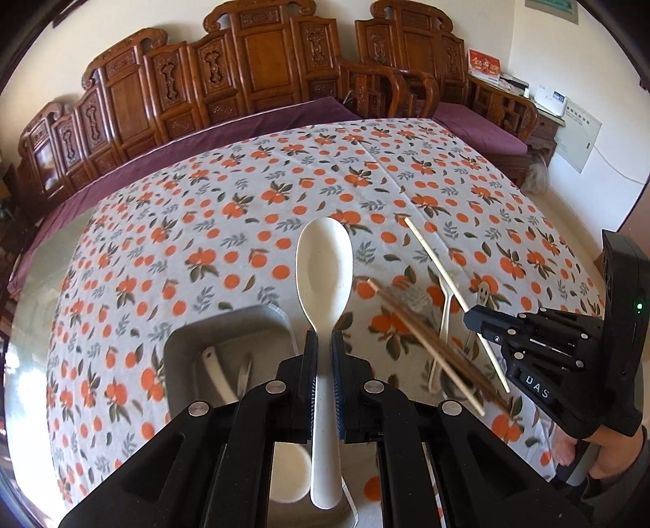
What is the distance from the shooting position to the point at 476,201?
0.364 metres

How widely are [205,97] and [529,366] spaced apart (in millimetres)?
1322

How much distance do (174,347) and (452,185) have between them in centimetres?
47.7

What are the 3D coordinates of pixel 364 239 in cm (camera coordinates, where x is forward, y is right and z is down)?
(31.8, 5.1, -4.8)

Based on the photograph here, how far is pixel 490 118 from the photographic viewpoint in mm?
934

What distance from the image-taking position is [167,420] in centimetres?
19.3

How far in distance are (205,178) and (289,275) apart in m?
0.312

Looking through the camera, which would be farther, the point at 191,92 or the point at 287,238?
the point at 191,92

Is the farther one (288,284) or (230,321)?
(288,284)

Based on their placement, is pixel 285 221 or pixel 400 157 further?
pixel 400 157

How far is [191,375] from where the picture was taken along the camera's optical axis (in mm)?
216

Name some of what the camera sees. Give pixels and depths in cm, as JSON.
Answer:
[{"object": "grey bin", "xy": [228, 337], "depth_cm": 23.4}, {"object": "white rice paddle", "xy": [322, 276], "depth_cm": 15.3}, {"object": "table", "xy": [228, 227], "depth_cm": 34.4}]

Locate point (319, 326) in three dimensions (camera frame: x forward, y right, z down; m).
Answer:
(0.136, -0.003, 0.028)

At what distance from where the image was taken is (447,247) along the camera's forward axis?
30.5cm

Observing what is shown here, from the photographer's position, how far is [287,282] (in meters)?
0.285

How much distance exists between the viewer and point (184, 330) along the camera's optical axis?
0.199 m

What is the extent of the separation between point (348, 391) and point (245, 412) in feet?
0.118

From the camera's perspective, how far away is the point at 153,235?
350 mm
